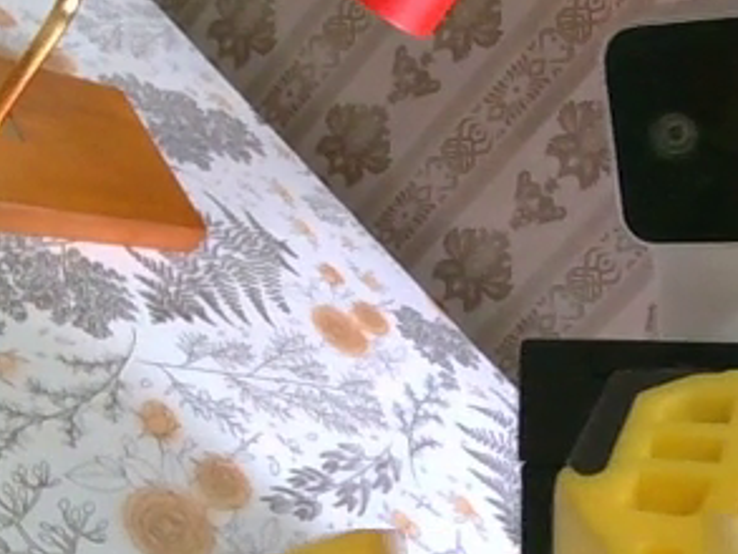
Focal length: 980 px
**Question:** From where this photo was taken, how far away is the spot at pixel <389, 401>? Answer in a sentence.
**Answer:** The image puts the spot at pixel <389, 401> at a depth of 23.0 in.

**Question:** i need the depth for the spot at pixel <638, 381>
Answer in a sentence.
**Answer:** The z-distance from the camera to the spot at pixel <638, 381> is 6.1 in.

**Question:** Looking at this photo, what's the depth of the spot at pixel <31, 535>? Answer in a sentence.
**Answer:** The spot at pixel <31, 535> sits 14.6 in from the camera.

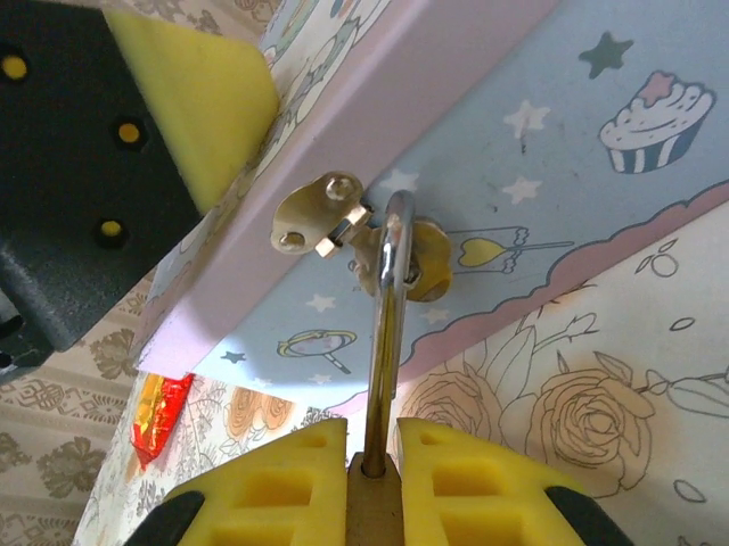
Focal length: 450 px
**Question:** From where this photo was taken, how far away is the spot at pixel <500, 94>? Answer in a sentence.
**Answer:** The image puts the spot at pixel <500, 94> at a depth of 2.7 in.

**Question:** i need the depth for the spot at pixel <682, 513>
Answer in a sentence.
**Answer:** The z-distance from the camera to the spot at pixel <682, 513> is 2.9 in.

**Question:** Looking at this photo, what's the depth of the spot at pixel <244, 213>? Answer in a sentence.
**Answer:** The spot at pixel <244, 213> sits 3.2 in from the camera.

